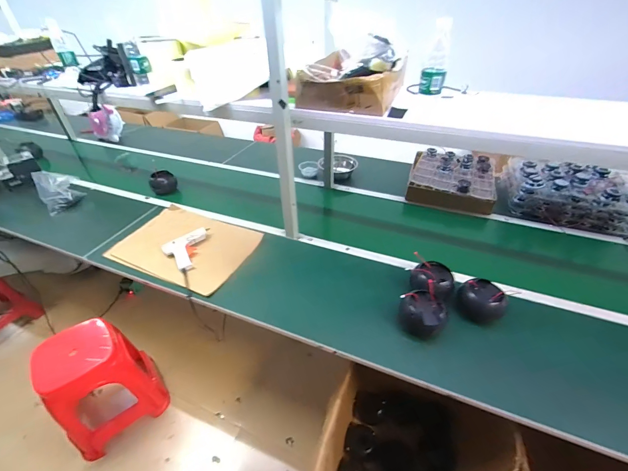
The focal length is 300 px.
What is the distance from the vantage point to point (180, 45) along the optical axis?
1.159 m

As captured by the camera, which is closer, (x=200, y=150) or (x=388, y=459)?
(x=388, y=459)

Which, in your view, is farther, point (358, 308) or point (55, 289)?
point (55, 289)

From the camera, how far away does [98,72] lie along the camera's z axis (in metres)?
1.221

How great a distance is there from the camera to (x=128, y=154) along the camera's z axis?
7.426 ft

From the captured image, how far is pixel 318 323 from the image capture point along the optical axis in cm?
122.9

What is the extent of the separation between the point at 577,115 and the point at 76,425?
224.4cm

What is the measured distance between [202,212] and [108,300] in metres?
1.262

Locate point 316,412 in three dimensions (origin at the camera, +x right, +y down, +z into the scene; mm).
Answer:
(13, 765, 1282)

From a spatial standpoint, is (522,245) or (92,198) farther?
(92,198)

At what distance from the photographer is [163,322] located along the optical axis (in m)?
1.789

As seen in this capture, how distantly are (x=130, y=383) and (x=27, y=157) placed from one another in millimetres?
1279

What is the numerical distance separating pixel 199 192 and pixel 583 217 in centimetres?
177.3

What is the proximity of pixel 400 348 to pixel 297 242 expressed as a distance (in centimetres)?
55.2

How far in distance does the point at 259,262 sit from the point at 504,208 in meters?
1.097

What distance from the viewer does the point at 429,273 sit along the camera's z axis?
0.904 meters

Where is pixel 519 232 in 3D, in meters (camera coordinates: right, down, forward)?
(0.873, -0.014, 1.268)

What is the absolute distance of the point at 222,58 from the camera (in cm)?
101.0

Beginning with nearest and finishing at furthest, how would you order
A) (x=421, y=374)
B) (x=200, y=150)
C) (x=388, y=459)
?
(x=421, y=374) → (x=388, y=459) → (x=200, y=150)

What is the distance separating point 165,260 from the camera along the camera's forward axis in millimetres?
1110

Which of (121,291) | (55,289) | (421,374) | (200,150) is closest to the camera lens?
(421,374)

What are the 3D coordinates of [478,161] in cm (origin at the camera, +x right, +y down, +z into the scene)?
(83.6, -37.5, 151.0)

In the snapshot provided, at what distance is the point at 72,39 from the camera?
48.70 inches
